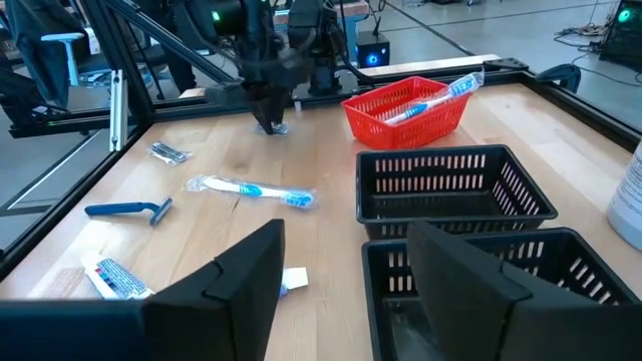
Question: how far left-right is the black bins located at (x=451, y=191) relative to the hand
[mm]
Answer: I need to move sideways to line up with the black bins located at (x=451, y=191), and the move is 136 mm right.

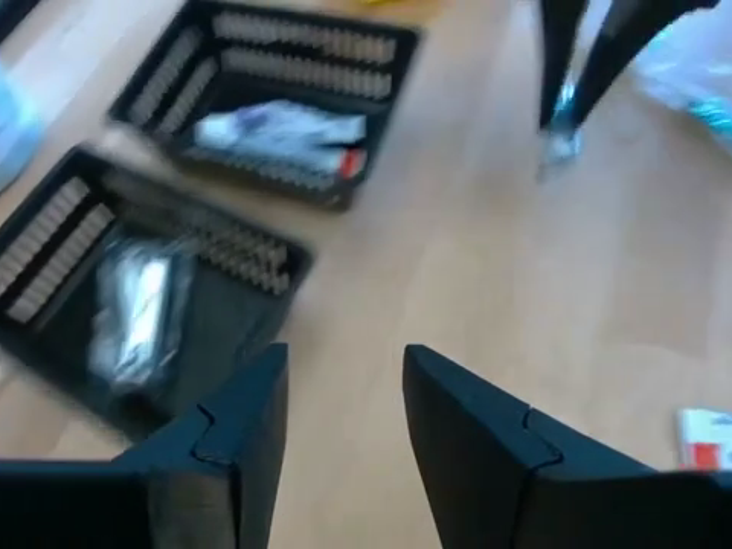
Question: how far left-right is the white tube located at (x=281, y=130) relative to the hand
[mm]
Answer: I need to move sideways to line up with the white tube located at (x=281, y=130), and the move is 22 mm left.

